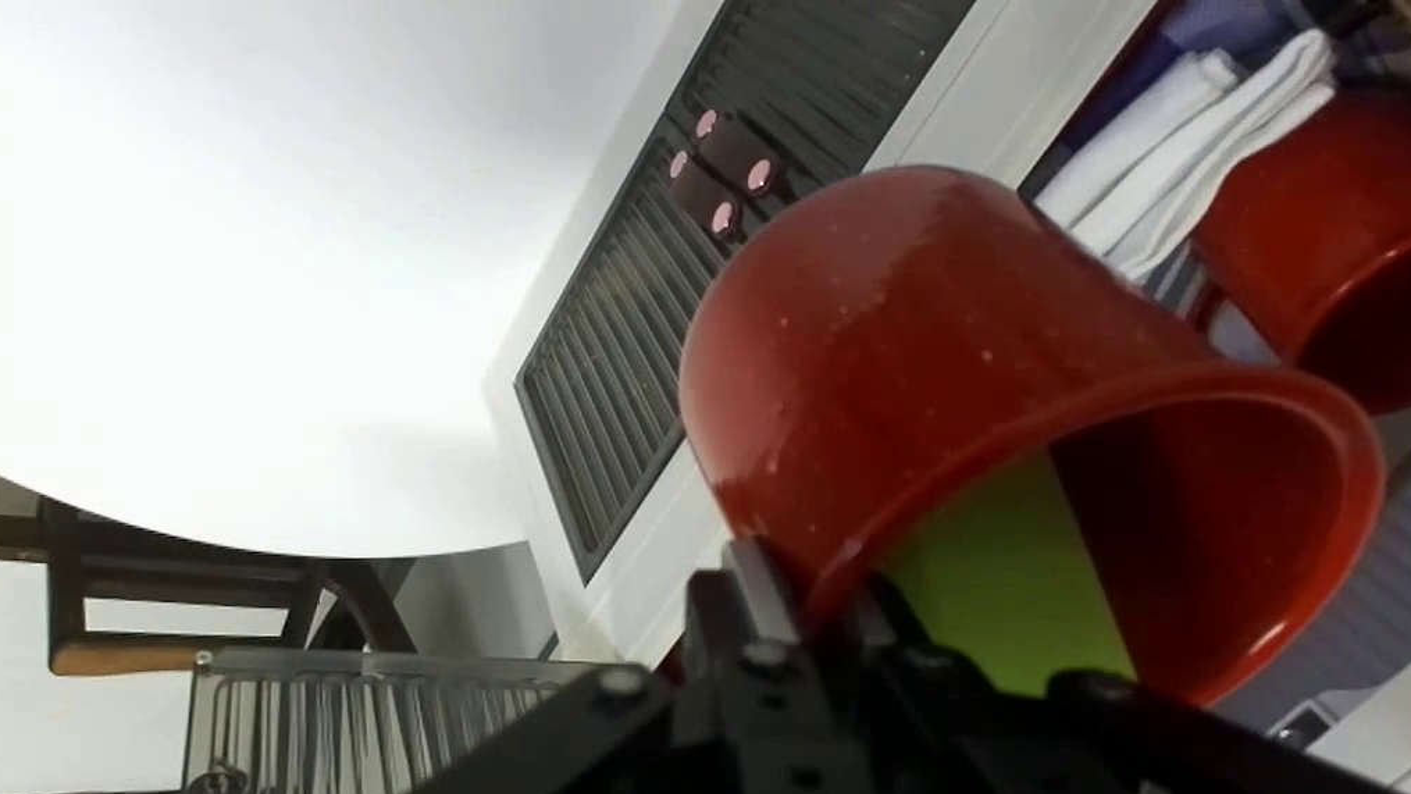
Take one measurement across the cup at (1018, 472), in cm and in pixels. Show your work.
Real size ≈ 11.6 cm
Endpoints: (710, 287), (1293, 638)
Apparent size = √((1293 − 710)² + (638 − 287)²) = 681 px
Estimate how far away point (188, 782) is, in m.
0.386
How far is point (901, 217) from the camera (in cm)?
17.5
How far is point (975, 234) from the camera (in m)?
0.166
